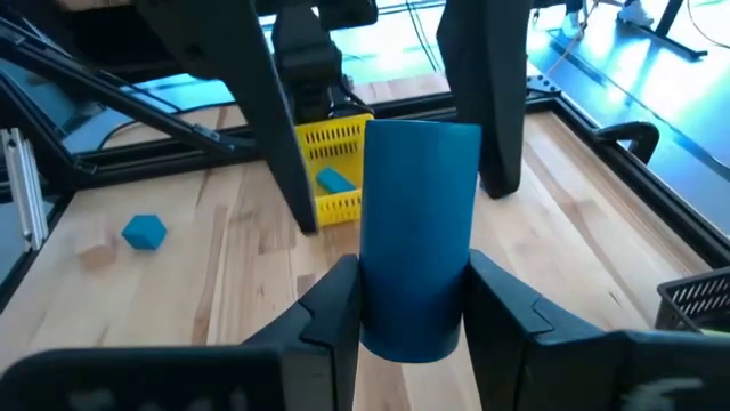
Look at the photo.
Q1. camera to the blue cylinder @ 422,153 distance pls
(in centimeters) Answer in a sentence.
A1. The estimated depth of the blue cylinder @ 422,153 from the camera is 8.6 centimeters.

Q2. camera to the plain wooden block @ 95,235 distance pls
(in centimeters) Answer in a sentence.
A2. The estimated depth of the plain wooden block @ 95,235 from the camera is 44.7 centimeters.

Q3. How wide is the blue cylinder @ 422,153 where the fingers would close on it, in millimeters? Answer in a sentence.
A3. To grasp the blue cylinder @ 422,153, the gripper must open about 27 millimeters.

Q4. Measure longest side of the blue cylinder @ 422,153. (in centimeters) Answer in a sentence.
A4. From one end to the other, the blue cylinder @ 422,153 is roughly 5.9 centimeters.

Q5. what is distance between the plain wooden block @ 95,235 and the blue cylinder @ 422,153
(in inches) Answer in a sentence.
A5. distance from the plain wooden block @ 95,235 to the blue cylinder @ 422,153 is roughly 19.9 inches

